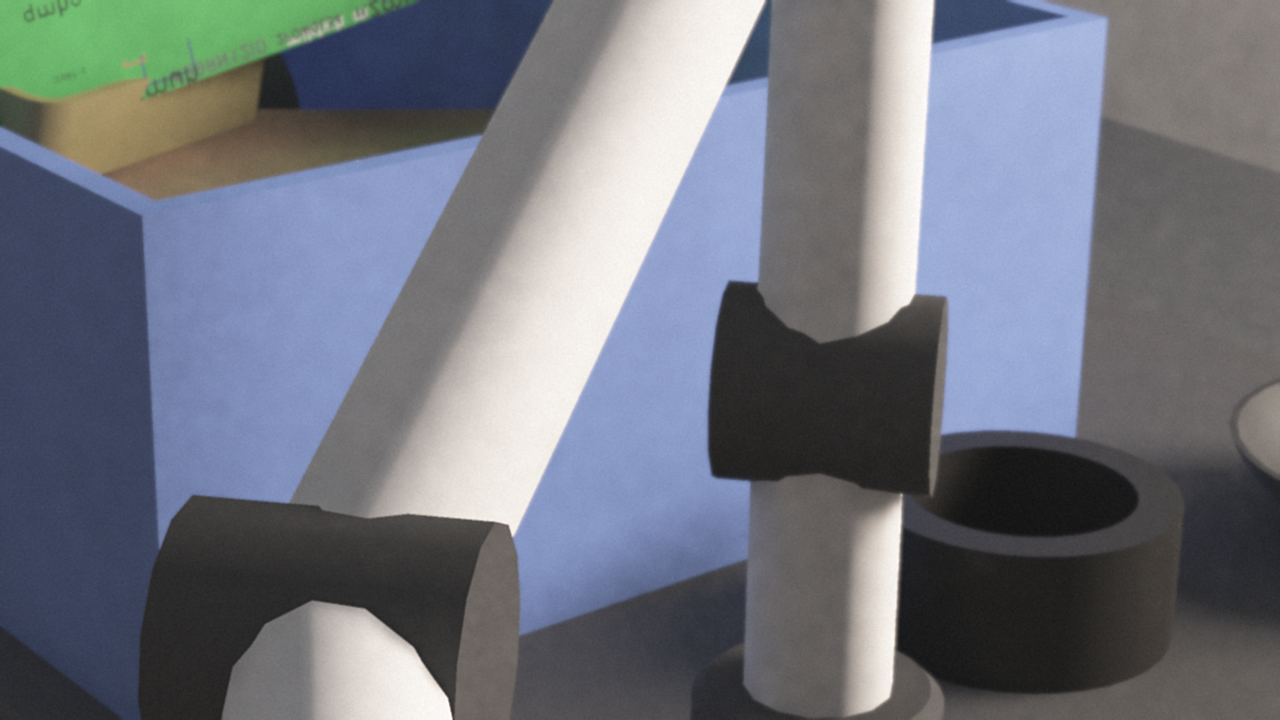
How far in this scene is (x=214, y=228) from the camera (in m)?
0.79

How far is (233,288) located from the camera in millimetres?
800

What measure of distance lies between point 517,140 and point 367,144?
614 millimetres

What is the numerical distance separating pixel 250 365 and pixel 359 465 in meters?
0.28

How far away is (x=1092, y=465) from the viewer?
93.5 centimetres

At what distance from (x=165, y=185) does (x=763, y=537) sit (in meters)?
0.44

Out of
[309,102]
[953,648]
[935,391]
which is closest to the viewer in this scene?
[935,391]

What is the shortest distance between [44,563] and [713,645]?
8.54 inches

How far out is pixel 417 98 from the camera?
1.36 m

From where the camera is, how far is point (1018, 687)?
0.88 metres

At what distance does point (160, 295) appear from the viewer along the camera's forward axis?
2.573 feet

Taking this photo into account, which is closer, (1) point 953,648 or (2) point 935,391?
(2) point 935,391

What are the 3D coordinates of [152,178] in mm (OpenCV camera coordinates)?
(-201, -75, 1142)

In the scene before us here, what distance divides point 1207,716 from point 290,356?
30.7 centimetres

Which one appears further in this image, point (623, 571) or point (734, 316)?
point (623, 571)

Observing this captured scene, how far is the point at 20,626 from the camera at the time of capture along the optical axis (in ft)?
2.95

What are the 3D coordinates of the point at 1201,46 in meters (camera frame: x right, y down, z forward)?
(0.868, -0.485, 4.276)

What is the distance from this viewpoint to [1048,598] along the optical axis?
866 mm

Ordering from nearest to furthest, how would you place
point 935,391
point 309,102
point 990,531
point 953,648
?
1. point 935,391
2. point 953,648
3. point 990,531
4. point 309,102

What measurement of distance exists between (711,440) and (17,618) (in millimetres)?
271

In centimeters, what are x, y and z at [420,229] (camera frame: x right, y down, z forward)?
(-6.6, -4.0, 83.7)

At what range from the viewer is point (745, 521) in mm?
965

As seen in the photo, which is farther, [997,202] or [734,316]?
[997,202]
